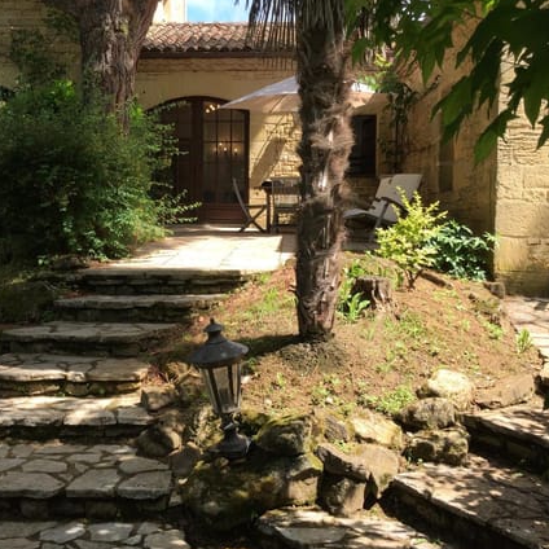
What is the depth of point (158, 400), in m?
4.27
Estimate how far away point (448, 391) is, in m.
4.06
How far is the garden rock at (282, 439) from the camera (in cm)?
349.2
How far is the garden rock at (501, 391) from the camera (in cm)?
411.3
